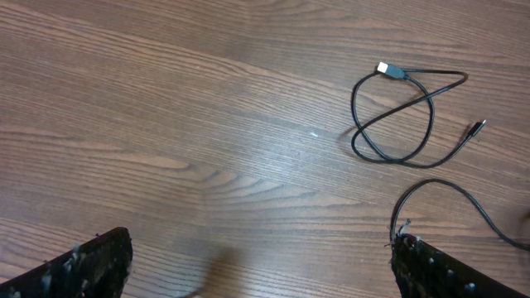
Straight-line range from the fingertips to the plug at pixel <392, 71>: 39.2 cm.
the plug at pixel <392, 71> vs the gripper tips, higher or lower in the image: Higher.
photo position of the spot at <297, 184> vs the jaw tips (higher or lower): Higher.
